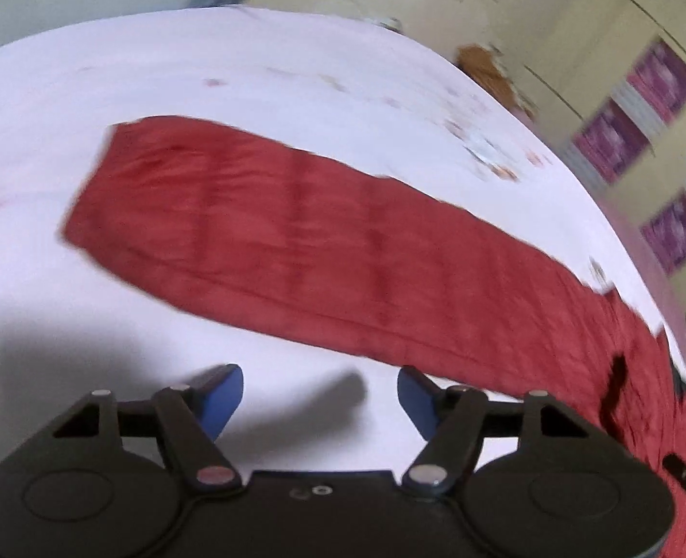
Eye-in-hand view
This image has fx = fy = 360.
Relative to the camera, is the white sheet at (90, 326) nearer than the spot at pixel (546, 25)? yep
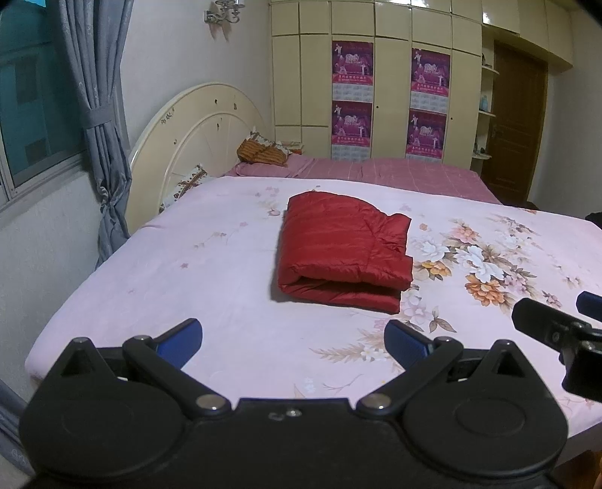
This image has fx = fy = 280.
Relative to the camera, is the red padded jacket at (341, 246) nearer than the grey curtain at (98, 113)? yep
